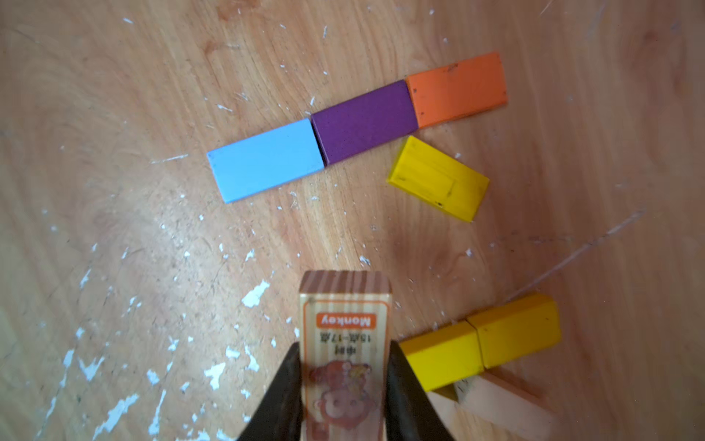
The object referred to as the yellow block at (439,179) is roughly 6.3cm long.
Of the printed monkey at (342,403) and the yellow block at (439,179), the one with the larger depth is the yellow block.
